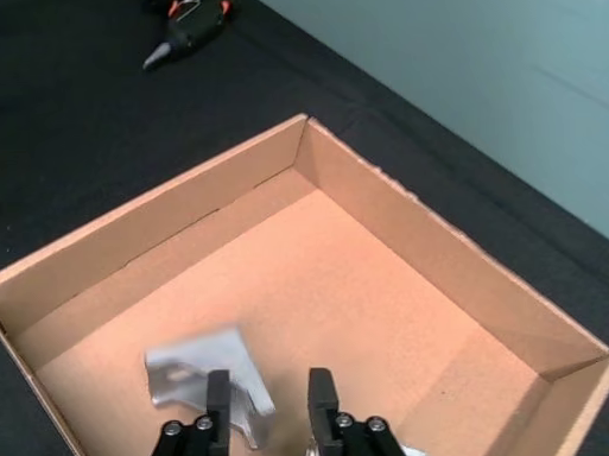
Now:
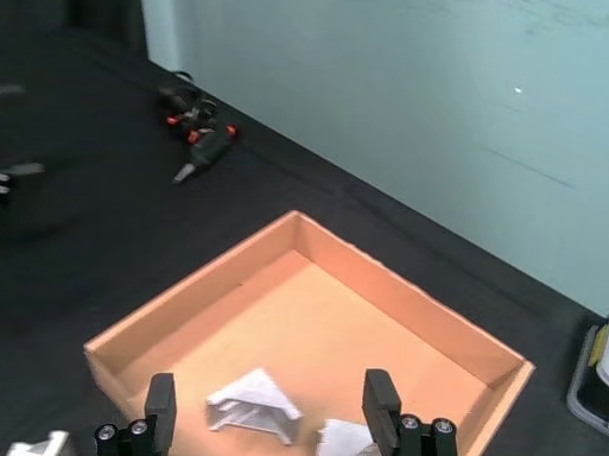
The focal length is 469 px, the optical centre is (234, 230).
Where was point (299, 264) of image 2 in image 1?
[301, 189]
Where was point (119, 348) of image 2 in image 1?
[23, 292]
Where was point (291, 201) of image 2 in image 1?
[297, 104]
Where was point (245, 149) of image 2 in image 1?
[241, 34]
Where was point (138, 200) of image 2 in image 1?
[92, 85]
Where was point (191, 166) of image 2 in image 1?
[167, 47]
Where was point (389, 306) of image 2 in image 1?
[418, 257]
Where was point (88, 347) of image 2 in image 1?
out of view
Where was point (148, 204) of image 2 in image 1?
[105, 93]
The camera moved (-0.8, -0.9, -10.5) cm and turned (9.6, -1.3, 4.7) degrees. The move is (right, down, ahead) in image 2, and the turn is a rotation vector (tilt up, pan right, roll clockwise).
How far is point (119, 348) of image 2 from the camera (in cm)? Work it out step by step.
Same point in image 1: (23, 292)
Lens distortion: small
Corrected for the turn = (23, 292) rotated by (-9.6, 1.3, -4.7) degrees = (37, 391)
Disparity in x = 37 - 119 = -82 px
Pixels from centre = 37 - 234 = -197 px
Depth = (focal length * move right - pixels from centre * move ahead) / disparity = (469 * (-0.8) - (-197) * (-10.5)) / (-82) = (-375.2 - 2068.5) / (-82) = -2443.7 / (-82) = 29.8 cm
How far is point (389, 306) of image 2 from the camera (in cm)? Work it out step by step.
Same point in image 1: (418, 257)
Lens distortion: small
Corrected for the turn = (418, 257) rotated by (-9.6, 1.3, -4.7) degrees = (439, 322)
Disparity in x = 439 - 389 = 50 px
Pixels from centre = 439 - 234 = 205 px
Depth = (focal length * move right - pixels from centre * move ahead) / disparity = (469 * (-0.8) - 205 * (-10.5)) / 50 = (-375.2 - (-2152.5)) / 50 = 1777.3 / 50 = 35.5 cm
